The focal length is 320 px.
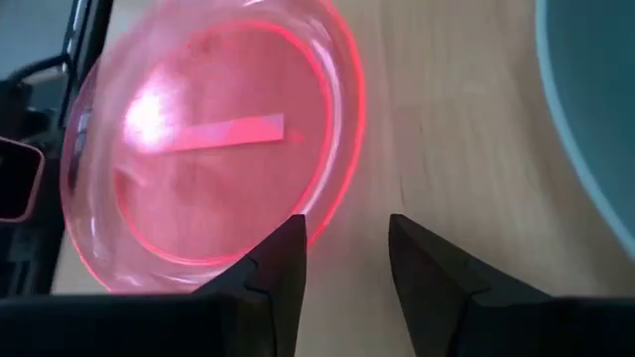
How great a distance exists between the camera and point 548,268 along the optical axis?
9.5cm

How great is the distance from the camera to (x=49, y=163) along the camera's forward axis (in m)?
0.187

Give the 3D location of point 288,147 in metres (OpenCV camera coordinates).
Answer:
(-0.013, -0.014, 0.143)

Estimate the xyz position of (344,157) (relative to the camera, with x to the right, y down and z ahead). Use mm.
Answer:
(11, -9, 132)

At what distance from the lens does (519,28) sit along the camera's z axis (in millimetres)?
118

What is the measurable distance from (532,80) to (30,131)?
10.82 inches

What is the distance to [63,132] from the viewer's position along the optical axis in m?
0.198

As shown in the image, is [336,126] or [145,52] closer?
[336,126]

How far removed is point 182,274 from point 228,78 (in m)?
0.099

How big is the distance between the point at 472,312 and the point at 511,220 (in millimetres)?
55

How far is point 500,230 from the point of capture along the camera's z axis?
0.338ft

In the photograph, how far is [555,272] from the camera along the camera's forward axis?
0.095 m

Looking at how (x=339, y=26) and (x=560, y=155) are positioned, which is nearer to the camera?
(x=560, y=155)

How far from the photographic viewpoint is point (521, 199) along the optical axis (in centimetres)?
10.3

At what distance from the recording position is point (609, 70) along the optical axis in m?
0.096

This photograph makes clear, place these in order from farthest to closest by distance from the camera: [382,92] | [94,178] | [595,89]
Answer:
[94,178], [382,92], [595,89]

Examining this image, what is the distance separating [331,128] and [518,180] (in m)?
0.071

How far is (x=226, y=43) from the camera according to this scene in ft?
0.572

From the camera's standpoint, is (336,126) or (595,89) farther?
(336,126)

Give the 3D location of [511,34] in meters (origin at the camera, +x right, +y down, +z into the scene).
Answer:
(0.073, -0.054, 0.119)

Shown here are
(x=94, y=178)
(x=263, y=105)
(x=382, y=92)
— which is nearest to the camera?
(x=382, y=92)

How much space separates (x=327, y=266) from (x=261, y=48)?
4.46 inches

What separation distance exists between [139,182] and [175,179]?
2.4cm
